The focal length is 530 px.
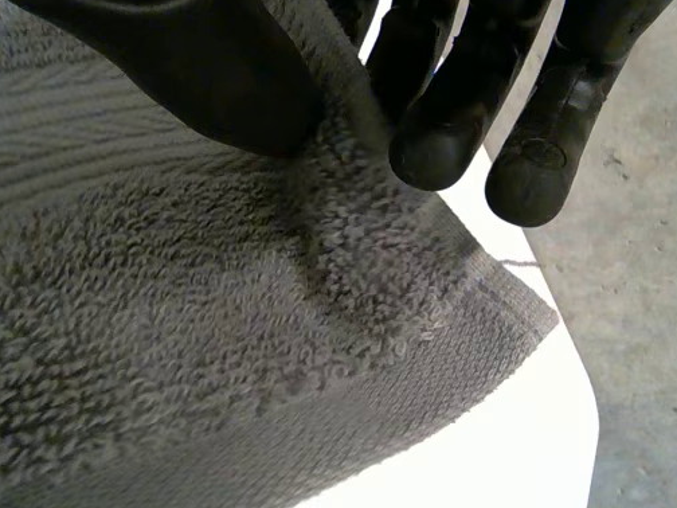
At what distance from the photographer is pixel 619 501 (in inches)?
23.13

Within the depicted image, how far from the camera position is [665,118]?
453 millimetres

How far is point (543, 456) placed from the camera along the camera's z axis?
1.472 feet

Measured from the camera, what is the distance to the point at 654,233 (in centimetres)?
48.7

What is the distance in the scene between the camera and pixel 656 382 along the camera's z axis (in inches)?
20.74

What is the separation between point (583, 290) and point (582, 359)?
7.8 centimetres

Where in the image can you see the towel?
(175, 337)

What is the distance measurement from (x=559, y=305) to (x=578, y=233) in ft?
0.274

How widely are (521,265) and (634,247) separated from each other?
0.114 m

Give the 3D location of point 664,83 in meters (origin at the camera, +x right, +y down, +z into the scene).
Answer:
(0.288, -0.150, 0.445)

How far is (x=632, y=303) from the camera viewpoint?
20.32 inches

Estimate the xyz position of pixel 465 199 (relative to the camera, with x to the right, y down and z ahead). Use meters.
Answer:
(0.116, -0.050, 0.480)

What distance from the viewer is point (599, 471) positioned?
0.588 meters

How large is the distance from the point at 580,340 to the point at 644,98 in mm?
252

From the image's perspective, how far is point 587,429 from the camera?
0.521 meters
